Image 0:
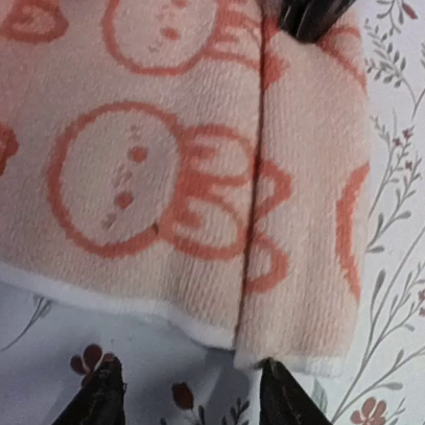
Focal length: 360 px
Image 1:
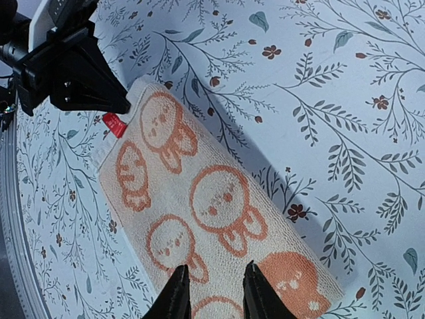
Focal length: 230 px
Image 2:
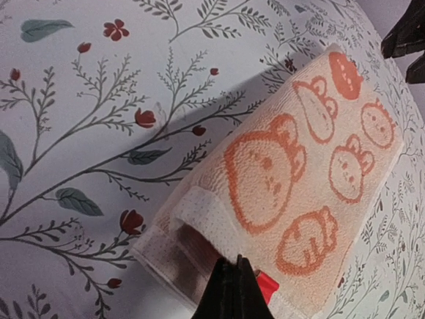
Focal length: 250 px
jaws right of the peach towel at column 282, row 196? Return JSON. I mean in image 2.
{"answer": false}
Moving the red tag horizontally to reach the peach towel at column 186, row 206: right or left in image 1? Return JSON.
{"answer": "right"}
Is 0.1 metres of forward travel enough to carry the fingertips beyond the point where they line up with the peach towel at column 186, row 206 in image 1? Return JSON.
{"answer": true}
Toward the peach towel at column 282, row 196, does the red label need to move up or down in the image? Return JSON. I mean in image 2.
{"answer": "up"}
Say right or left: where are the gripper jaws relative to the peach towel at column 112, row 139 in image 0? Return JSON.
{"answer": "right"}
